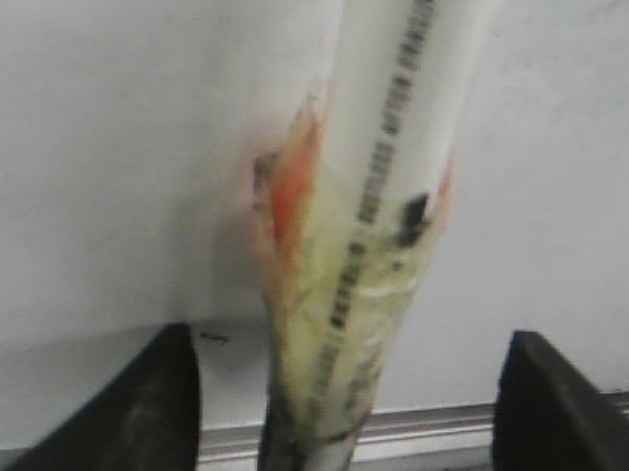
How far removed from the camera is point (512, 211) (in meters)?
0.131

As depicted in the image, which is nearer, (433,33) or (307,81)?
(433,33)

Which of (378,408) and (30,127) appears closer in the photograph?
(30,127)

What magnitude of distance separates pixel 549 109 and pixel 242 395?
0.074 metres

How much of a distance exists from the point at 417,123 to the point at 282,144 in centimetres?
2.9

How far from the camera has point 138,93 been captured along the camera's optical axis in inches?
3.65

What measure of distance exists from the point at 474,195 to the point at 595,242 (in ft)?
0.115

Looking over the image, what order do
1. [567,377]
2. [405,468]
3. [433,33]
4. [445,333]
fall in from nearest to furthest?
[433,33] → [567,377] → [445,333] → [405,468]

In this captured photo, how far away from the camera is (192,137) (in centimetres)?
9.9

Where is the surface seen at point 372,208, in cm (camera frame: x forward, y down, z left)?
(8.6, -0.3, -0.7)

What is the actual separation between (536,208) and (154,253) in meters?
0.066

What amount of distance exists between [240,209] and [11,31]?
1.57 inches

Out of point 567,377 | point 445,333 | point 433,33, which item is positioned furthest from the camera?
point 445,333

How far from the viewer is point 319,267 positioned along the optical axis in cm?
9.4

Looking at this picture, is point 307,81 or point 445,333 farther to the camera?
point 445,333

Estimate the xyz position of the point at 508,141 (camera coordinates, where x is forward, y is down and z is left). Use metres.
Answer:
(0.118, -0.015, -0.031)

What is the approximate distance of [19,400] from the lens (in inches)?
4.93

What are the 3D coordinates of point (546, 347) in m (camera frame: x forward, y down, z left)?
(0.107, 0.016, -0.032)

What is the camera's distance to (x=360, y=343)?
0.101 m

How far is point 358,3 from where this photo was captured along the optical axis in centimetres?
7.5

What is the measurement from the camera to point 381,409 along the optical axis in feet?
0.534

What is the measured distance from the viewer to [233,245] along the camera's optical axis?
11.6 centimetres

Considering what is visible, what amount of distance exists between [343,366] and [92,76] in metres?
0.049
